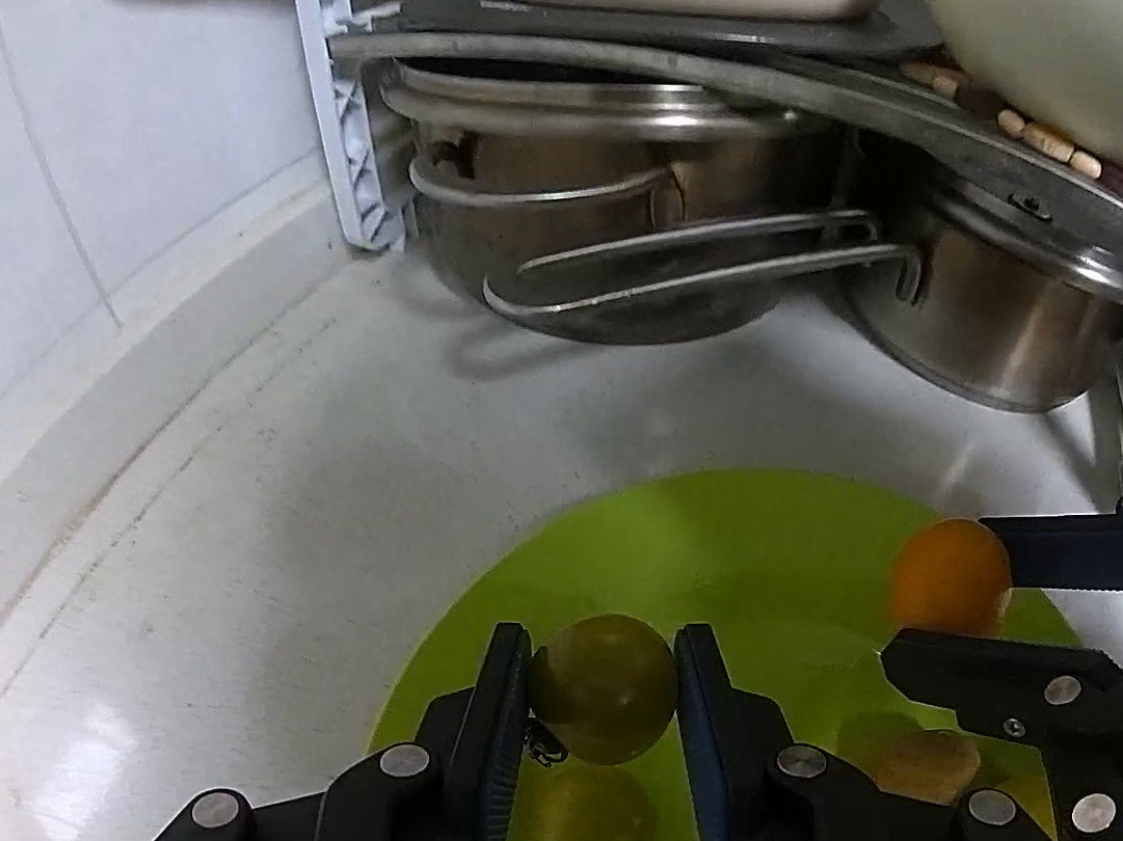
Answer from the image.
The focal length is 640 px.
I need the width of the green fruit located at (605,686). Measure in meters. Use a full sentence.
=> In reality, the green fruit located at (605,686) is 0.027 m wide.
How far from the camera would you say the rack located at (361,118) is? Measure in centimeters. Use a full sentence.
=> The rack located at (361,118) has a depth from the camera of 23.6 cm.
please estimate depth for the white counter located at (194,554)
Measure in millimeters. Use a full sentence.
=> Relative to the camera, the white counter located at (194,554) sits at a depth of 199 mm.
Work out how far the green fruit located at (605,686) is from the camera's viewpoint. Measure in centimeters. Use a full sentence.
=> From the viewpoint of this photo, the green fruit located at (605,686) is 10.6 cm away.
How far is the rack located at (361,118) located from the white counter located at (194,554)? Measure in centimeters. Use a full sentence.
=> A string stretched from the rack located at (361,118) to the white counter located at (194,554) would measure 19.5 cm.
